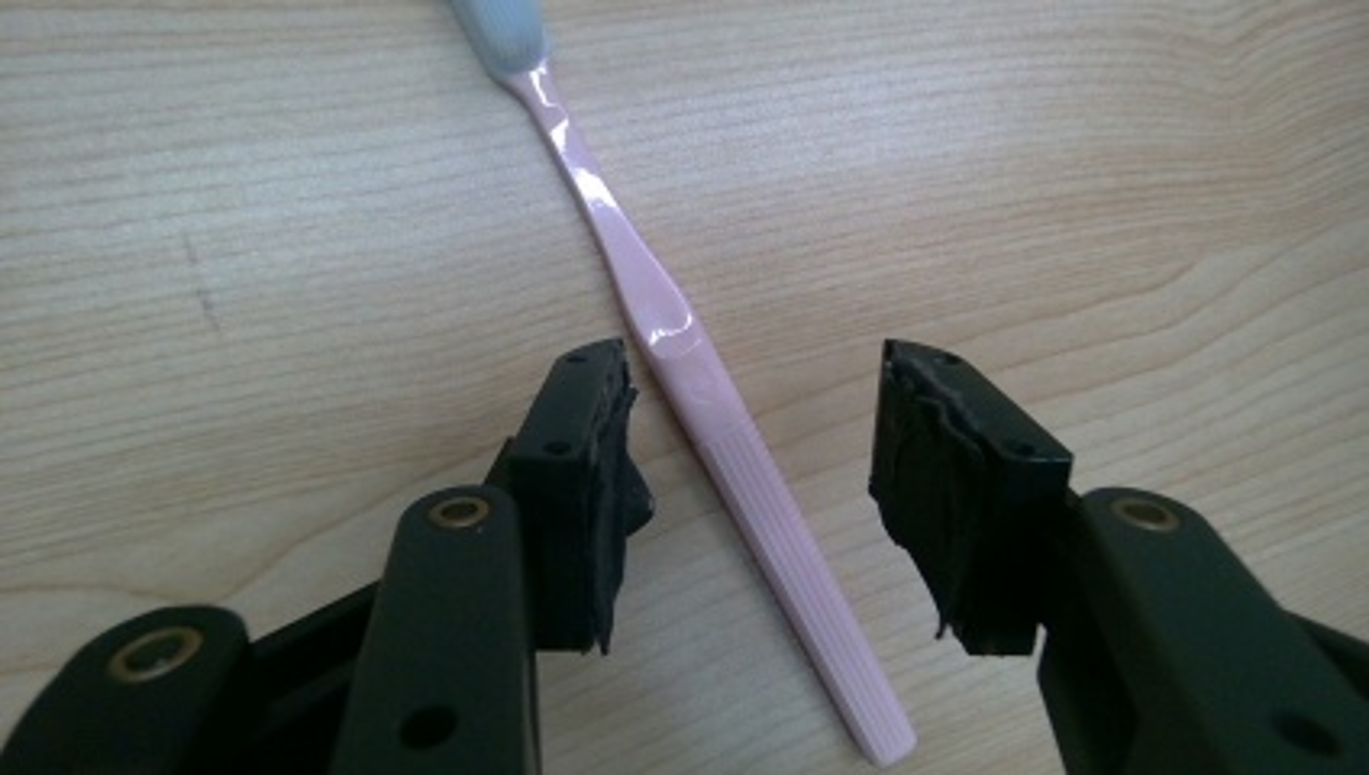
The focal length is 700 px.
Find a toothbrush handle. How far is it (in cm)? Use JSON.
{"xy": [711, 402], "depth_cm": 13.7}
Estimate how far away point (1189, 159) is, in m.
0.161
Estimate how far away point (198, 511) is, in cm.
12.2
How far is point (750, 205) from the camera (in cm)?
13.9
